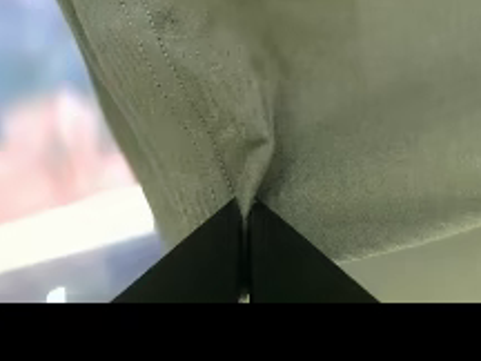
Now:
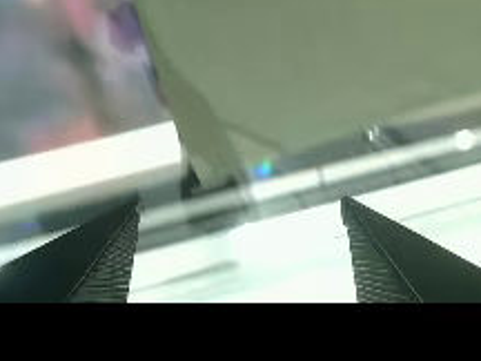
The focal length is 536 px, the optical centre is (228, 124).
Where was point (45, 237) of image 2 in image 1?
out of view
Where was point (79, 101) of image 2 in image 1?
out of view
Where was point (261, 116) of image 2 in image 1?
out of view
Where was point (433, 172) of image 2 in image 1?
out of view
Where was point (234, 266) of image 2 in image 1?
out of view
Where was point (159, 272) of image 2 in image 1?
out of view
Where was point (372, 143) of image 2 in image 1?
out of view
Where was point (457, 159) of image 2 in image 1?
out of view
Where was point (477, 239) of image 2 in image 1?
out of view
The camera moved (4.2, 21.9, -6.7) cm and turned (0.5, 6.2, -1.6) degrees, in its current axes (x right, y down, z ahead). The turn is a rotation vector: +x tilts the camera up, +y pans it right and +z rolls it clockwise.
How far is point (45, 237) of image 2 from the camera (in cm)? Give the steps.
In image 1: out of view, so can't triangulate
Depth by eye ≈ 38.1 cm
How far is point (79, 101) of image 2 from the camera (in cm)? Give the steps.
In image 1: out of view, so can't triangulate
Depth by eye ≈ 34.9 cm
